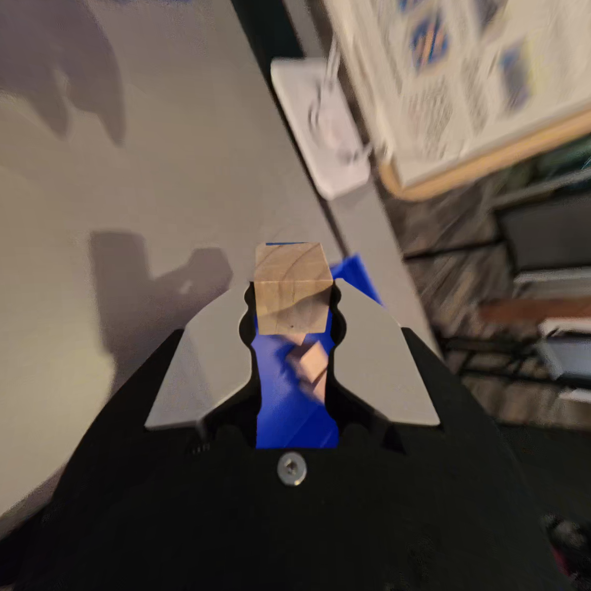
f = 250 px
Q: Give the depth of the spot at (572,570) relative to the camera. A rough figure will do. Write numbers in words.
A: Two hundred sixty-six centimetres.
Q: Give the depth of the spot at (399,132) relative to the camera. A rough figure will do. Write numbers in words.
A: Thirty-one centimetres.
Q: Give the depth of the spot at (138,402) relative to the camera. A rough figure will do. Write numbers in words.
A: Seven centimetres.
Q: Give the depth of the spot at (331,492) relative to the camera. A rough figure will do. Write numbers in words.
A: Five centimetres.
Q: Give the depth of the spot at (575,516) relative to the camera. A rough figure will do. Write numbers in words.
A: Ninety-two centimetres.
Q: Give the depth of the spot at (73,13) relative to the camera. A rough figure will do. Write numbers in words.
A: Twenty-five centimetres.
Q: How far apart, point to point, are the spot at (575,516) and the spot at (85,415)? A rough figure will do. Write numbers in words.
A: One hundred fifty-eight centimetres.
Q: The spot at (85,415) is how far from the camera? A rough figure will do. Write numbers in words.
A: Twenty-four centimetres.
